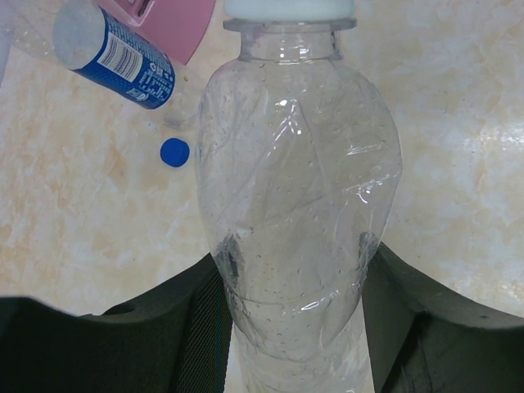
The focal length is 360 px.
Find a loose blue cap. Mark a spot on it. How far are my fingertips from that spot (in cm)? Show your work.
Where the fingertips would meet: at (301, 242), depth: about 14.9 cm
Loose blue cap: at (173, 152), depth: about 37.5 cm
Ahead = object depth - fingertip depth = 37.5 - 14.9 = 22.6 cm
Right of the fingertips: about -13.5 cm
Down from the fingertips: about -6.6 cm
Distance = sqrt(ahead^2 + right^2 + down^2) = sqrt(22.6^2 + (-13.5)^2 + (-6.6)^2) = 27.1 cm
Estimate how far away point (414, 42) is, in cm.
32.0
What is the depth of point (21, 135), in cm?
48.2
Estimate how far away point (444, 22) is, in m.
0.314
